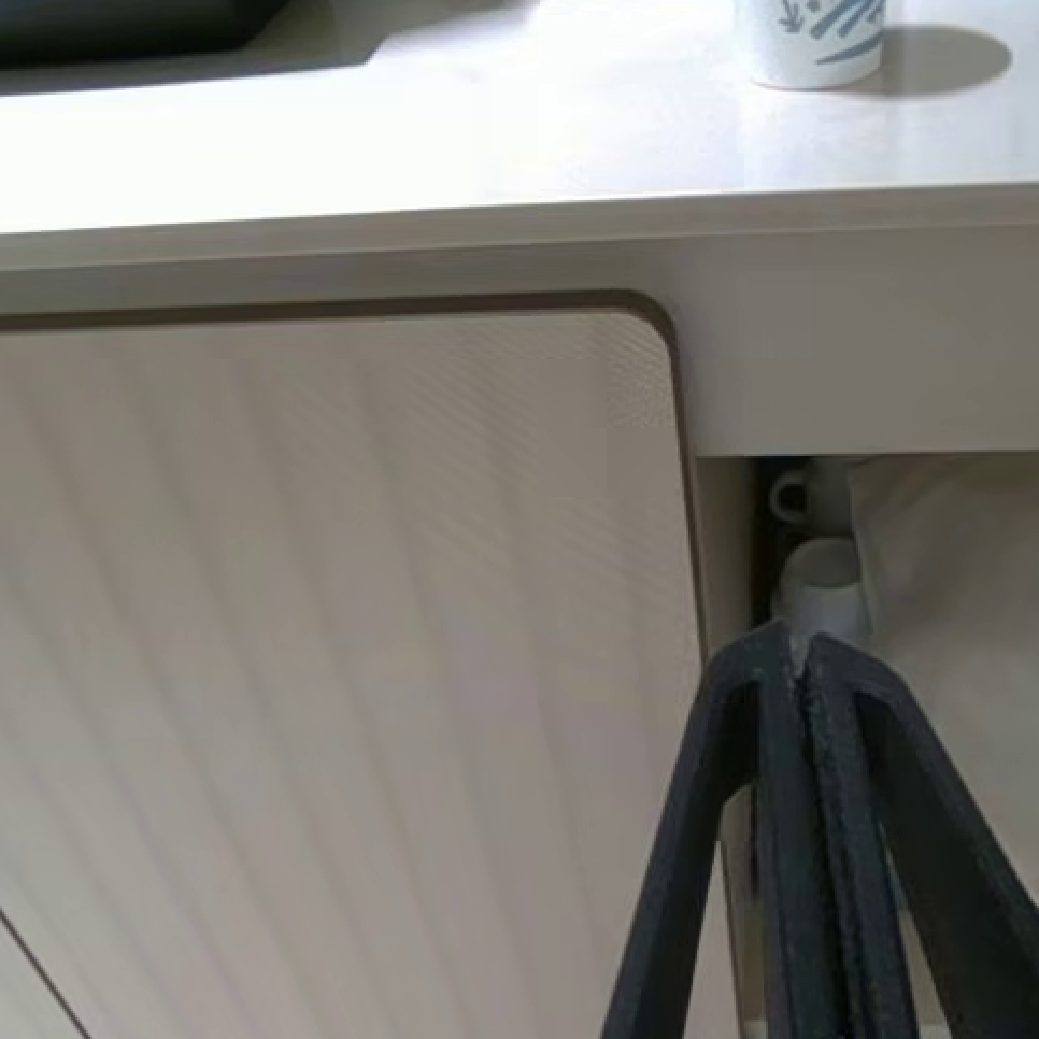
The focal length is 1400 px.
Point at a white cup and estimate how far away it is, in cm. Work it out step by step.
Pixel: (794, 29)
Edges: (734, 17), (883, 17)
Size in the image = 883 - 734 = 149 px
Physical size ~ 5.4 cm
Depth = focal length * physical size / size in the image = 1400 * 5.4 / 149 = 50.7 cm
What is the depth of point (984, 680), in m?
0.771
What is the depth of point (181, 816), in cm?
70.0
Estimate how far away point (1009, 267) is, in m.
0.472
